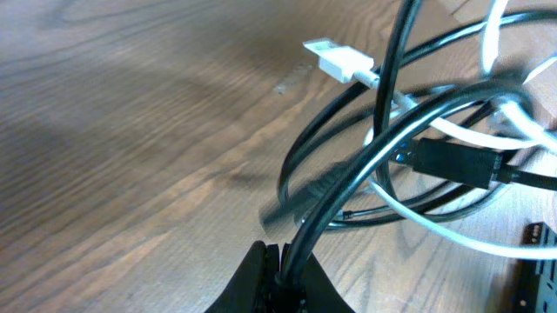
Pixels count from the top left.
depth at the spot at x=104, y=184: 25.2 cm
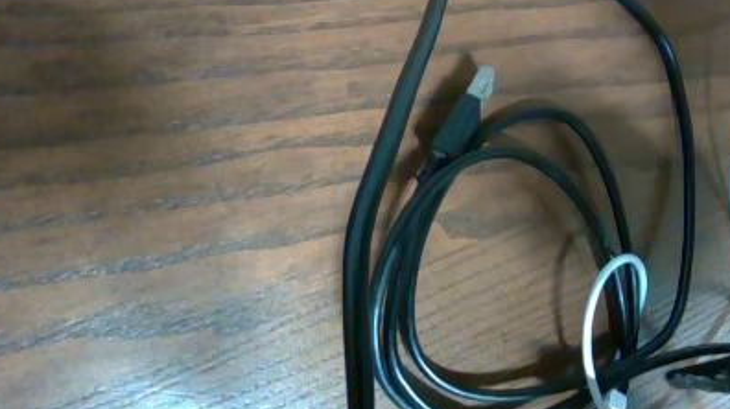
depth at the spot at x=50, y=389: 14.4 cm
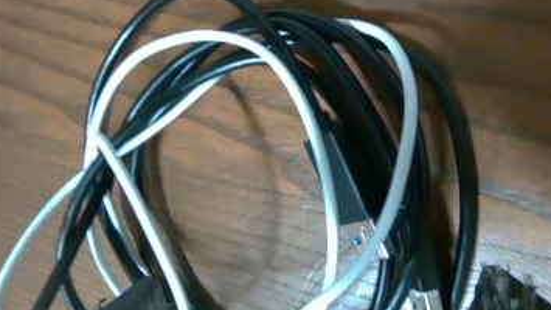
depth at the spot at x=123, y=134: 19.0 cm
